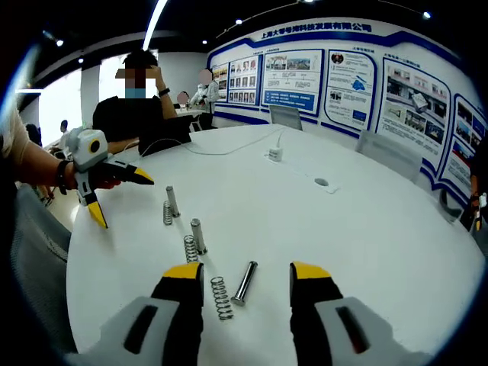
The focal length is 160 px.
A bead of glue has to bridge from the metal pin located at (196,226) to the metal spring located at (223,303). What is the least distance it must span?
around 4 centimeters
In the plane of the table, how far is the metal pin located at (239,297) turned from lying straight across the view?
around 73 degrees
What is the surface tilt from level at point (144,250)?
around 0 degrees
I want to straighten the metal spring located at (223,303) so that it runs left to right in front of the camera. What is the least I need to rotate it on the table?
around 73 degrees
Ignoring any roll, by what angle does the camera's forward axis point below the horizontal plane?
around 30 degrees
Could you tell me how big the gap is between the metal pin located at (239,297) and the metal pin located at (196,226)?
around 6 centimeters
